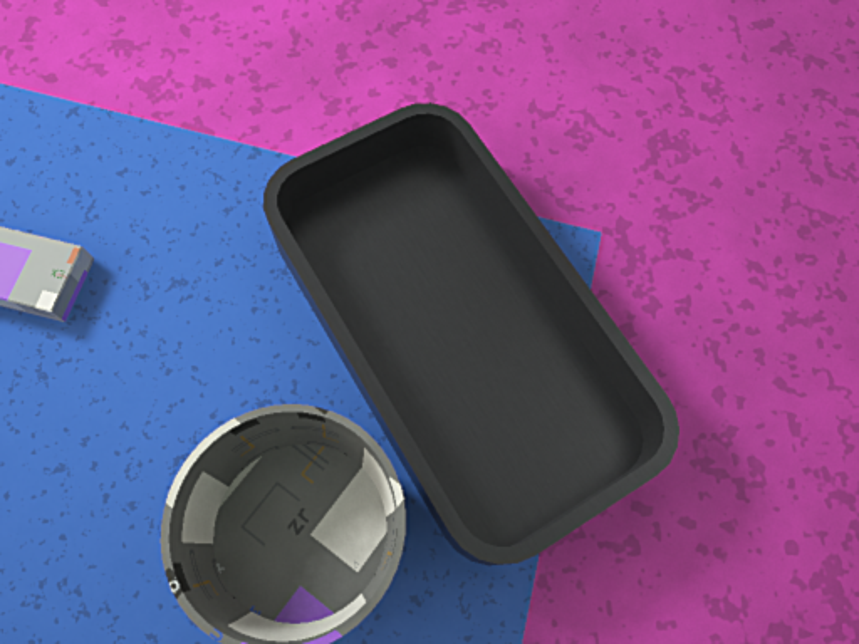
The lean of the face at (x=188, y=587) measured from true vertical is 5 deg.
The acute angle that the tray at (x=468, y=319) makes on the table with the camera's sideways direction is 59 deg.
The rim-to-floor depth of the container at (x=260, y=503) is 50 millimeters.
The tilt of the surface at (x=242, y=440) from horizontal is 84 deg.
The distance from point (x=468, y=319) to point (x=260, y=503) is 144 millimeters.
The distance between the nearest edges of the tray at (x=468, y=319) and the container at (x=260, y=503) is 9 millimeters.
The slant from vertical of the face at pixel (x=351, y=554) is 90 deg.
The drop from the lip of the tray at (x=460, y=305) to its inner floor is 31 millimeters.
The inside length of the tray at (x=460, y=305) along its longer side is 222 millimeters.
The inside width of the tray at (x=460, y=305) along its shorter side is 110 millimeters.
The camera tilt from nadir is 20 deg.
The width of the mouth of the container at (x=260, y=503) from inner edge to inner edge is 95 millimeters.
